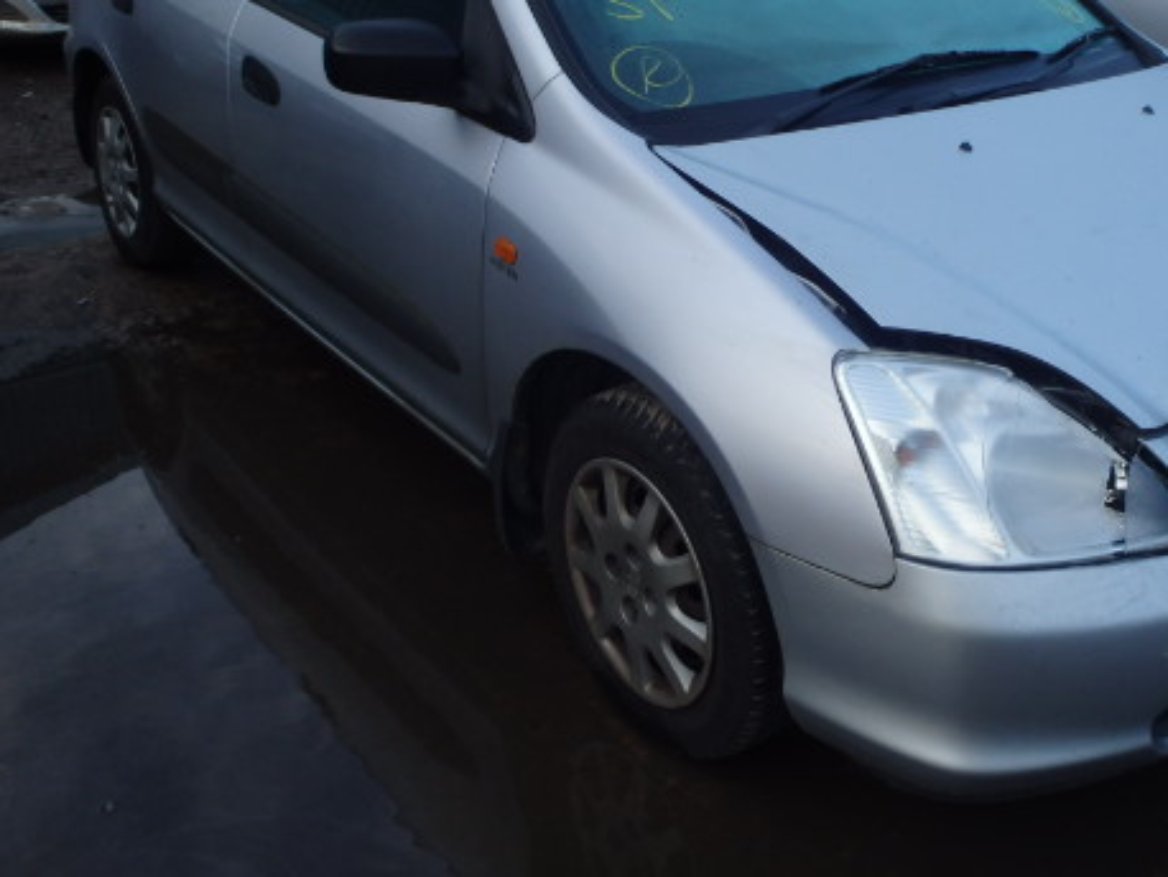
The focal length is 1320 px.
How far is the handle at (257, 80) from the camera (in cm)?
279.6
